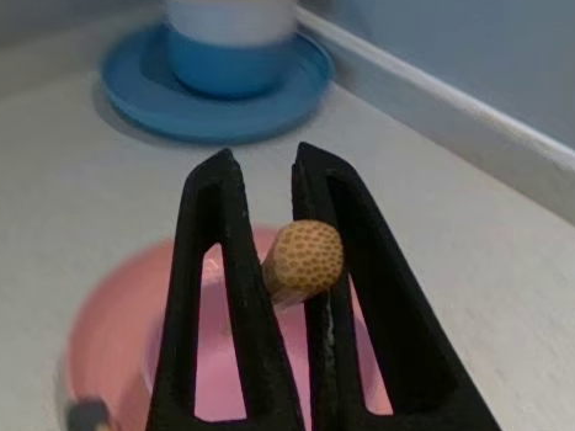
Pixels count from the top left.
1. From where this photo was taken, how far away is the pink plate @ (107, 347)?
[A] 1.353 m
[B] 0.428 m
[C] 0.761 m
[B]
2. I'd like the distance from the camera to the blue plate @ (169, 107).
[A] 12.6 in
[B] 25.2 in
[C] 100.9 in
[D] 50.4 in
[B]
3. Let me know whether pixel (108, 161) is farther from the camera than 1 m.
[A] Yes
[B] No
[B]
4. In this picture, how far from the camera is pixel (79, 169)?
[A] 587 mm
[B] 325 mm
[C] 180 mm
[A]
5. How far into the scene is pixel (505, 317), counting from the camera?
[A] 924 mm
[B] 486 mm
[B]
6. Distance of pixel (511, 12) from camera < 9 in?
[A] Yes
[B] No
[B]
